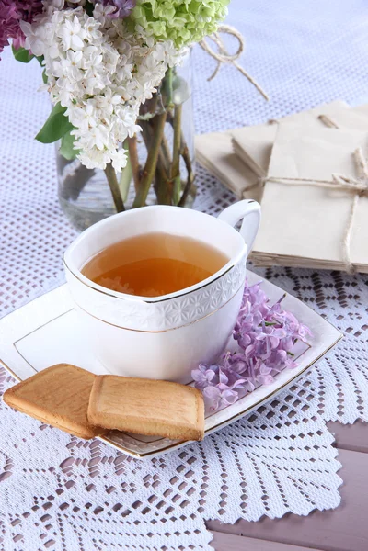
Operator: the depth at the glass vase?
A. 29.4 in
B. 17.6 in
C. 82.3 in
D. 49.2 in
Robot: A.
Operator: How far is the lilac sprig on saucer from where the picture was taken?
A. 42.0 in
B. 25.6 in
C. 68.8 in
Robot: B.
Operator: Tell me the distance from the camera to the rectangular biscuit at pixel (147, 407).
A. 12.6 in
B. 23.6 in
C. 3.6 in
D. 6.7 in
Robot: B.
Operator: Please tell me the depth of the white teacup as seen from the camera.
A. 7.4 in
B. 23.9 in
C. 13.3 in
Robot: B.
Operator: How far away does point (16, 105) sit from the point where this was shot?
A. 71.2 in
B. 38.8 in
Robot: B.
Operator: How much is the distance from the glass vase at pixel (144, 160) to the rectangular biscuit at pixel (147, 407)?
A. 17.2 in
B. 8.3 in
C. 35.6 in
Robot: B.
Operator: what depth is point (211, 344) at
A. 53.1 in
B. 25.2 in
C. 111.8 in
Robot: B.
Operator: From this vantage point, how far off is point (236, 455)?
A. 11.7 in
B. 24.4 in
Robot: B.
